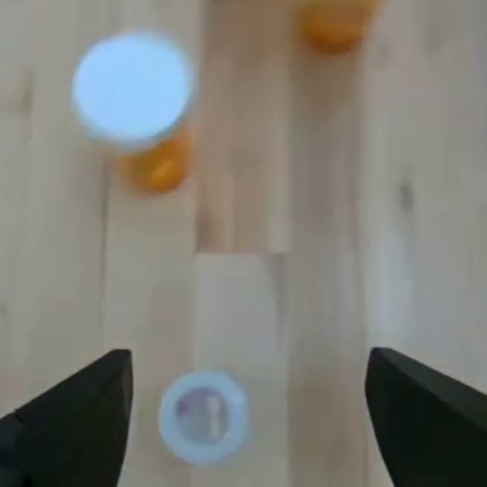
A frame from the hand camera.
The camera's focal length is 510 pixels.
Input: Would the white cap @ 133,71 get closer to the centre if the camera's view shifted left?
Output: Yes.
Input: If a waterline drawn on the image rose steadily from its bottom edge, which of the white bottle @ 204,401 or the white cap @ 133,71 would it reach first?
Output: The white bottle.
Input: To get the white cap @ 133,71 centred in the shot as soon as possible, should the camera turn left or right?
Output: Left.
